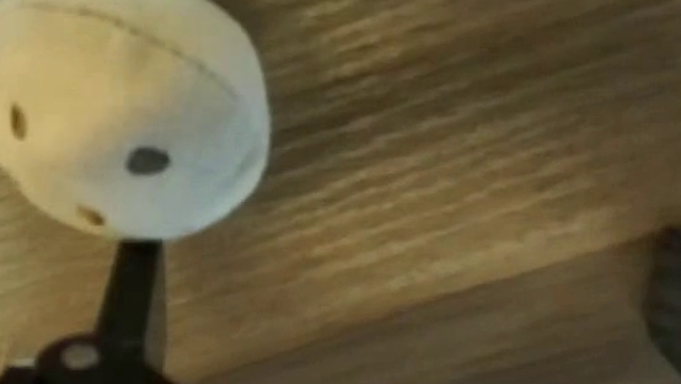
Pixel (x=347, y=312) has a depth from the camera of 0.18 m.
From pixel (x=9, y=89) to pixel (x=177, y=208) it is 0.03 m.
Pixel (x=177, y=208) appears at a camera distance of 0.14 m.
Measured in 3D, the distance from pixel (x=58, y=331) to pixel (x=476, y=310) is 0.09 m.
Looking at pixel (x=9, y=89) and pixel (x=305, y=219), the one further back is pixel (x=305, y=219).
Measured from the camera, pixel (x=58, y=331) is 0.19 m away.
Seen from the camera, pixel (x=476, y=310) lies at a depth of 0.18 m.
